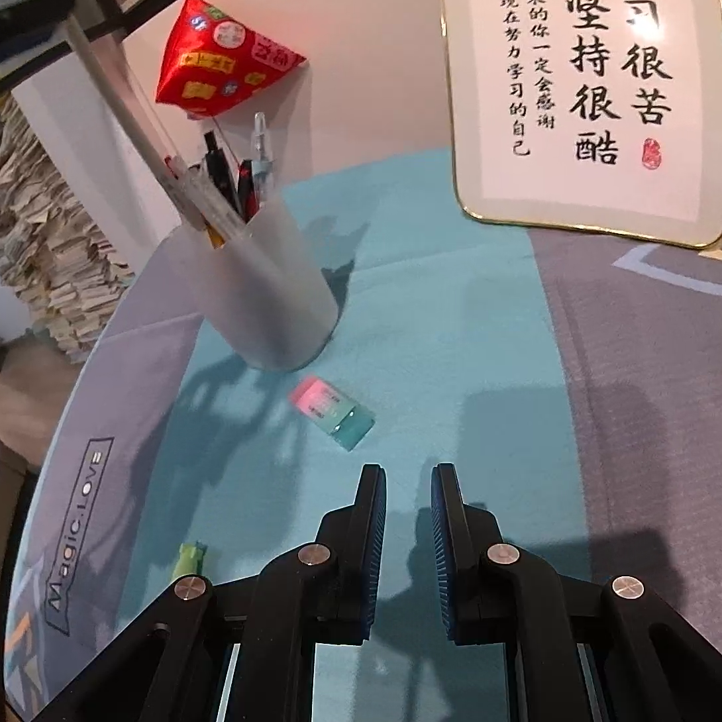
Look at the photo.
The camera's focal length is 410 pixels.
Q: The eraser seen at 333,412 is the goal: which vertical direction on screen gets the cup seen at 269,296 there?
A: down
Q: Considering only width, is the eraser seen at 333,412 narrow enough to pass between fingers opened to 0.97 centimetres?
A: no
